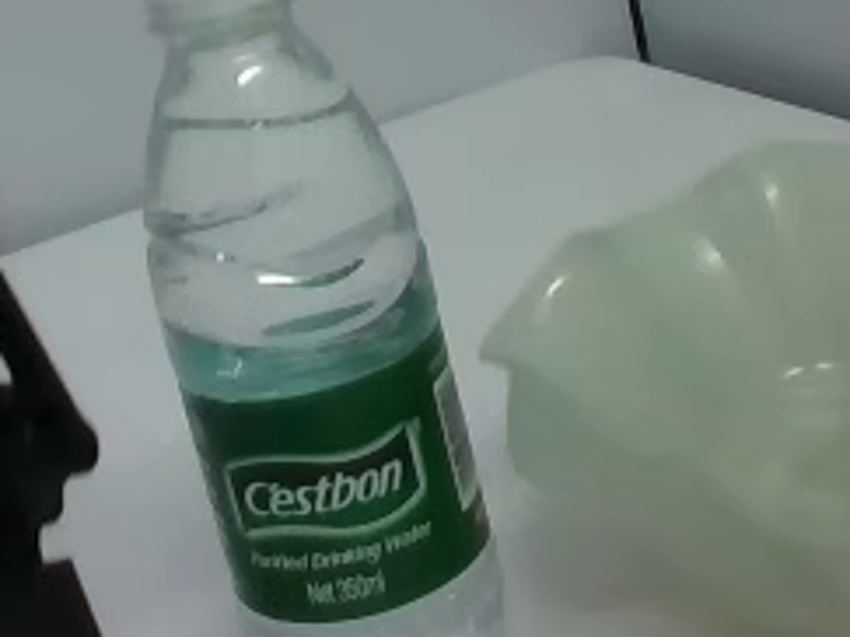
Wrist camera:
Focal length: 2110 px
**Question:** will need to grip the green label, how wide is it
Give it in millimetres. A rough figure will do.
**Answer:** 56 mm.

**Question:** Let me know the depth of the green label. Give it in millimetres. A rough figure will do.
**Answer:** 440 mm.

